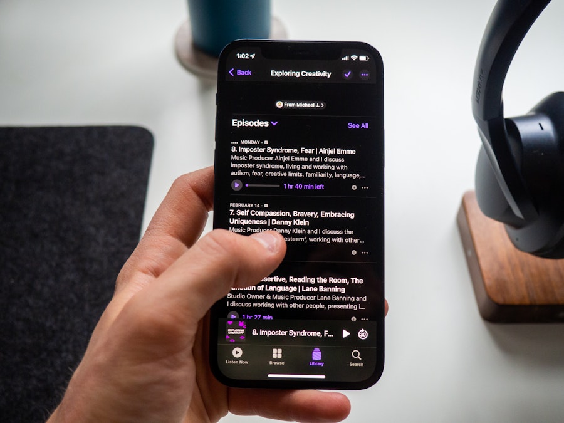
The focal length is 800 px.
The actual length of the black smartphone at pixel <308, 203> is close to 145 millimeters.
In reality, the black smartphone at pixel <308, 203> is 71 millimeters wide.
